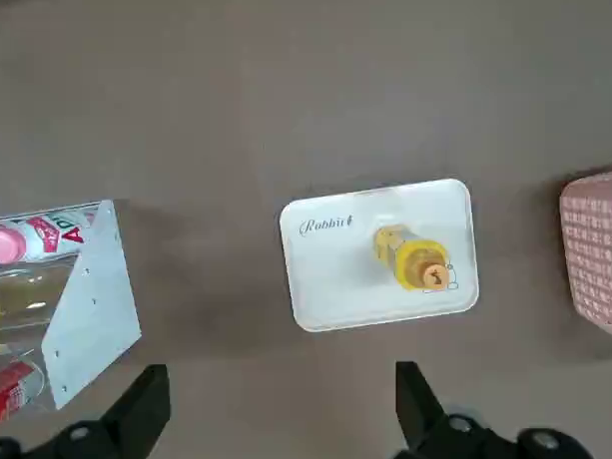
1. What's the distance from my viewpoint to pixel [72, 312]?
about 19.3 in
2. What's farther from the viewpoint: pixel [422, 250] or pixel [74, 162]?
pixel [74, 162]
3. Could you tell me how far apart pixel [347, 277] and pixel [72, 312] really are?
about 15.7 in
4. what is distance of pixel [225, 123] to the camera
about 24.2 in
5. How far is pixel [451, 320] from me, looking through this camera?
about 25.5 in
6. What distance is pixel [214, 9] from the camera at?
about 23.4 in
